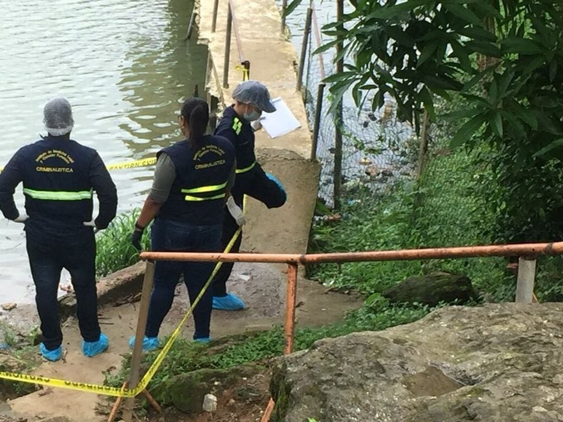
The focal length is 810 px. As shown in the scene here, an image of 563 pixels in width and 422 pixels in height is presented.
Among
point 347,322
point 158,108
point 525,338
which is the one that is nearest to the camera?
point 525,338

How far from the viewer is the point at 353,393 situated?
277 centimetres

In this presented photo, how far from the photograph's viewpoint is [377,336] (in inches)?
120

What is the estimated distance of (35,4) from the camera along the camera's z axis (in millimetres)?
17470

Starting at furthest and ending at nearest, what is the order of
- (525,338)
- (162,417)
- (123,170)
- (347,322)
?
1. (123,170)
2. (347,322)
3. (162,417)
4. (525,338)

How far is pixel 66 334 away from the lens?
634cm

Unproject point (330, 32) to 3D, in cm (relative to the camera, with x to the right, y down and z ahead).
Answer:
(24, -90, 404)

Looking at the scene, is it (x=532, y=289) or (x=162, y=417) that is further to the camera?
(x=162, y=417)

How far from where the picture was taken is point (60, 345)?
5.83 metres

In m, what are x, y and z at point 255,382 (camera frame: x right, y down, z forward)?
(-0.14, 0.97, 4.53)

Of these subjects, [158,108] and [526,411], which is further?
[158,108]

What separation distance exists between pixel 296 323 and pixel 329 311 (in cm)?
43

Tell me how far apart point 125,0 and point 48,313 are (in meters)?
14.2

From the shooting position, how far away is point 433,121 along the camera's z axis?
4.32m

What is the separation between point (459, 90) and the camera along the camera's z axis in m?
3.92

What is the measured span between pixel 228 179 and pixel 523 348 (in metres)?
3.03

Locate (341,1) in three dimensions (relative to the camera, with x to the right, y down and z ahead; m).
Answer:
(0.48, -1.68, 6.44)

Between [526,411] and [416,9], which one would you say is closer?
[526,411]

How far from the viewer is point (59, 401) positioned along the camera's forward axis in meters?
5.10

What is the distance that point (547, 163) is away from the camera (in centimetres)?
532

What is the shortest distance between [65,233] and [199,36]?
8.19 meters

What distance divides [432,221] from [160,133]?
610 centimetres

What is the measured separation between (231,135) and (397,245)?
2.61 meters
